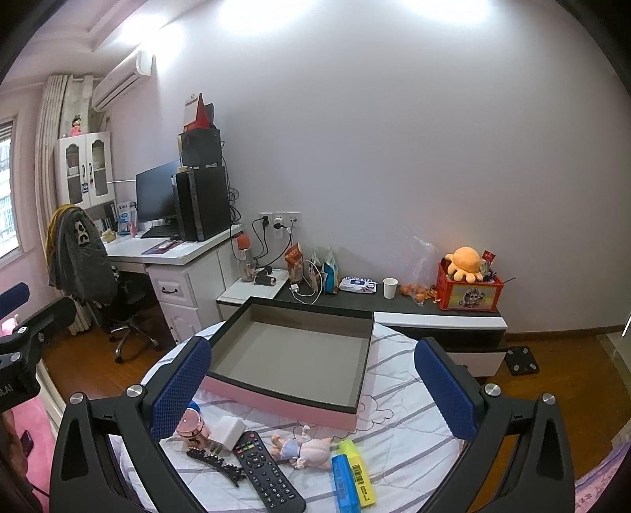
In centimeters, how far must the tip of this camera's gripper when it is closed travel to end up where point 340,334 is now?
37.7

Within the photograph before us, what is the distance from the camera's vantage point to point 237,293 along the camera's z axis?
123.0 cm

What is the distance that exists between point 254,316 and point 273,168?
3.141 feet

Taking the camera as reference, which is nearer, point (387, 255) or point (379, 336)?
point (379, 336)

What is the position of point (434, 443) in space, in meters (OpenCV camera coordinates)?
(0.171, 0.241, 0.242)

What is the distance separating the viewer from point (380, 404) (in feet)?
1.07

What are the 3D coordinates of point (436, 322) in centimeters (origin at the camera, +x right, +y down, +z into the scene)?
(55.4, 23.1, 96.4)

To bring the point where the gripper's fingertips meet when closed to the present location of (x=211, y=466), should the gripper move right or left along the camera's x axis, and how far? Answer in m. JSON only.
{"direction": "left", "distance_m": 0.137}

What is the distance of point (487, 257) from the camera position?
1044mm

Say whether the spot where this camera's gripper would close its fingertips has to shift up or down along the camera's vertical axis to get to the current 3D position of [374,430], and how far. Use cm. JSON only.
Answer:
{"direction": "down", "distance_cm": 19.1}

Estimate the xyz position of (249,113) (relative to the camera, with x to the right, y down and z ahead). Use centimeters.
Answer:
(-34.6, -87.9, 113.0)

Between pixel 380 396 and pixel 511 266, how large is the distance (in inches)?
50.10

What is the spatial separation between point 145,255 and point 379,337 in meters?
1.15

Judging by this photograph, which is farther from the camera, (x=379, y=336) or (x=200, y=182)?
(x=200, y=182)

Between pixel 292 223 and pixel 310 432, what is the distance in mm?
1150

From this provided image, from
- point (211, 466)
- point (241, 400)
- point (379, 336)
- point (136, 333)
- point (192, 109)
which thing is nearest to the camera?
point (211, 466)

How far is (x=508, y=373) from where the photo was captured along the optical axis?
1.00m

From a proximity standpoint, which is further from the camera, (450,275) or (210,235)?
(210,235)

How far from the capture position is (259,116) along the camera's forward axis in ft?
3.69

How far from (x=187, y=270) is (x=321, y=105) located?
103.3 centimetres

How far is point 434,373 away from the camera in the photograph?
0.279 ft

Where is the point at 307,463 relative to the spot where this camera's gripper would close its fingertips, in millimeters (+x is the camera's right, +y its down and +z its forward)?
(-6, 201, 101)

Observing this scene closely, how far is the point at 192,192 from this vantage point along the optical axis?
103.5 cm

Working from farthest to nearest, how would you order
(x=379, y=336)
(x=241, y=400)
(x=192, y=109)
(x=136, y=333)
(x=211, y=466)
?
(x=136, y=333), (x=192, y=109), (x=379, y=336), (x=241, y=400), (x=211, y=466)

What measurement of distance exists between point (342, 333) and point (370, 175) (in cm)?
89.5

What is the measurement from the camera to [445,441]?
24.1 cm

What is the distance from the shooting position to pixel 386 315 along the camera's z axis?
1.05 metres
